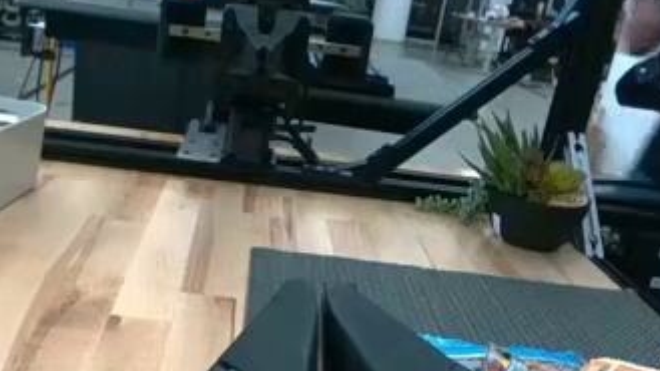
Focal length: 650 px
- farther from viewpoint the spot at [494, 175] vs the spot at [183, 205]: the spot at [494, 175]
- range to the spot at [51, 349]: 38.9 cm
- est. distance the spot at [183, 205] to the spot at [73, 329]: 21.2 cm
